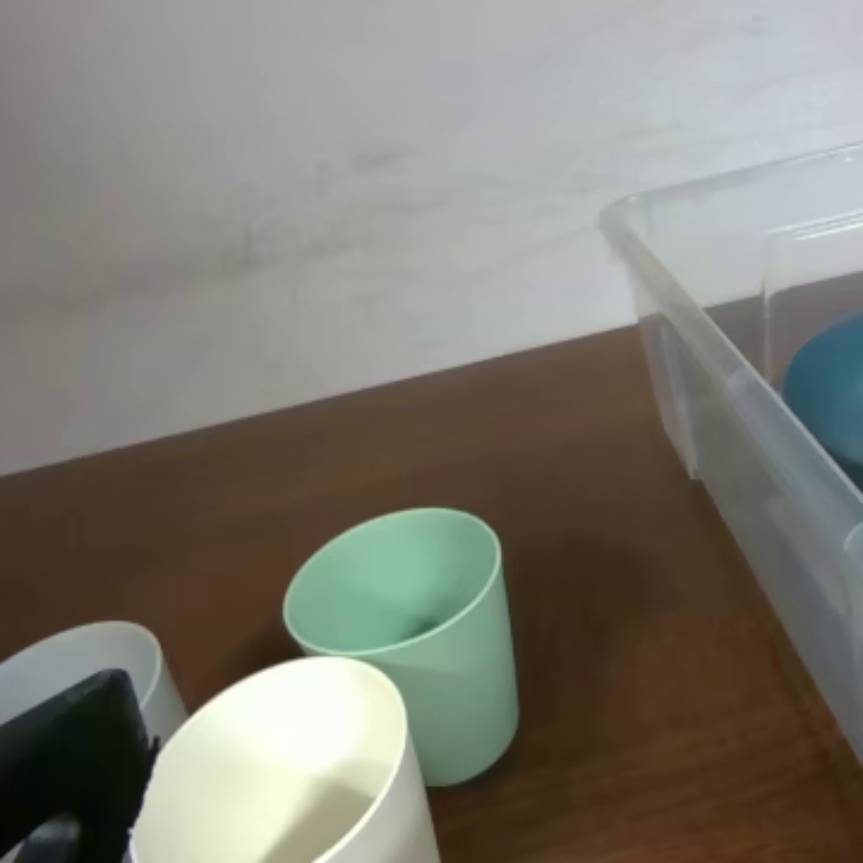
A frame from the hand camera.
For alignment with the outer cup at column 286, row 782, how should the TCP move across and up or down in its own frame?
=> It's 7.8cm to the left and 14.3cm down.
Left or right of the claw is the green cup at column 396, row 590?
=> Looks like left.
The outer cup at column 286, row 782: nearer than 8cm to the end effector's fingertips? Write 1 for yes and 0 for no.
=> 0
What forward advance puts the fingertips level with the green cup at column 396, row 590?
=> I'd say 18.8cm.
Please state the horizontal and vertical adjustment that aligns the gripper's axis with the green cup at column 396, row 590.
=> It's 5.2cm to the left and 12.6cm down.
